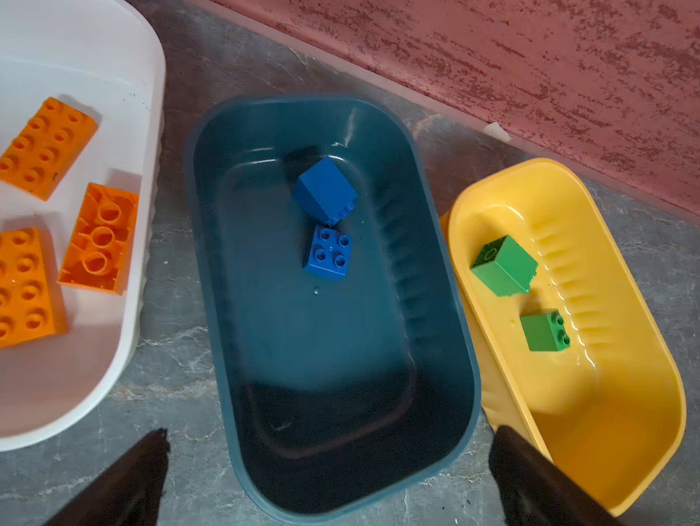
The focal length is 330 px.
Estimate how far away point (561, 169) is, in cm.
28.8
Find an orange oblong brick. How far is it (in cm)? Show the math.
Position in the image: (39, 156)
Edge pixels: (17, 186), (73, 108)
Size in the image = sqrt((73 - 17)^2 + (186 - 108)^2) = 96 px
Real size: about 6.2 cm
Distance from the camera = focal length * real size / size in the image = 330 * 6.2 / 96 = 21.3 cm
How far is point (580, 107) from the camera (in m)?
0.346
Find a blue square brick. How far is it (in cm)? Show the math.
Position in the image: (328, 256)
Edge pixels: (323, 276), (336, 231)
Size in the image = sqrt((336 - 323)^2 + (276 - 231)^2) = 47 px
Real size: about 3.5 cm
Distance from the camera = focal length * real size / size in the image = 330 * 3.5 / 47 = 24.6 cm
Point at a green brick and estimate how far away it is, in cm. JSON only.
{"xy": [506, 268], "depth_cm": 28.7}
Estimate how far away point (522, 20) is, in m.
0.279
